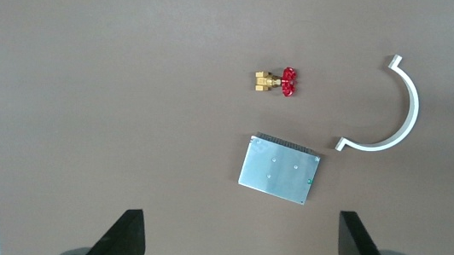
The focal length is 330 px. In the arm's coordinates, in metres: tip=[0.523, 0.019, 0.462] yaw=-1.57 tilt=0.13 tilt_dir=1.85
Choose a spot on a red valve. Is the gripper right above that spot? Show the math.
Red valve: at (288, 77)
Going straight down, the gripper lands at: (286, 106)
Offset right in the image ~ 0.006 m
Offset up in the image ~ 0.057 m
Image right, in the arm's axes = (cos(yaw), sin(yaw)) = (cos(-1.57), sin(-1.57)) = (0.001, -1.000)
Image up, in the arm's axes = (-sin(yaw), cos(yaw)) = (1.000, 0.001)
Move = offset right * image right + offset up * image up = 0.006 * (0.001, -1.000) + 0.057 * (1.000, 0.001) = (0.057, -0.006) m
New position = tip + move = (0.523, 0.019) + (0.057, -0.006) = (0.580, 0.013) m
Distance to move = sqrt(0.057**2 + (-0.006)**2) = 0.057 m
Lined up (within 0.02 m)? 0.057 >= 0.02, so no
